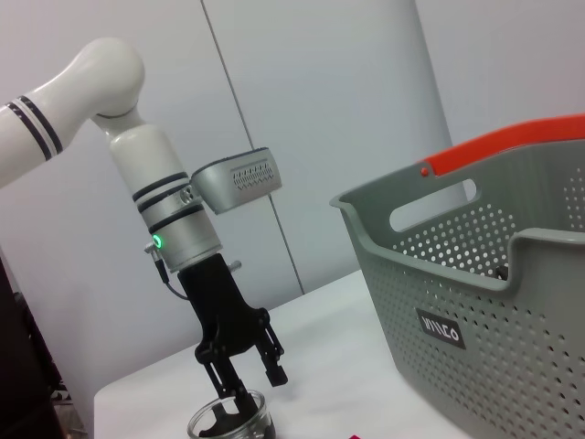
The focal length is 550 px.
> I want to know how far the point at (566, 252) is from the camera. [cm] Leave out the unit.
26.9
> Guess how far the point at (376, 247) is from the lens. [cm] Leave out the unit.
47.3
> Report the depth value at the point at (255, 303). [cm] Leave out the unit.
93.6
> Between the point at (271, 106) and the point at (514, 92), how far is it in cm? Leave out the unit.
36.5
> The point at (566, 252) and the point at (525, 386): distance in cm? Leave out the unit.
11.9
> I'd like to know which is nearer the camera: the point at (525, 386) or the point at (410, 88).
point at (525, 386)
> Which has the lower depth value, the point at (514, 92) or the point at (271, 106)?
point at (514, 92)
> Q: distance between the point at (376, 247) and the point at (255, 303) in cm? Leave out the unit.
49.7
